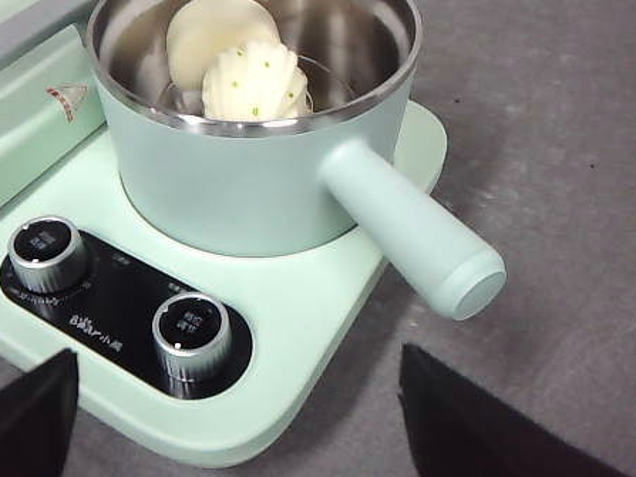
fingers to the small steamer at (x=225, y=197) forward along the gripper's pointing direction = 17 centimeters.
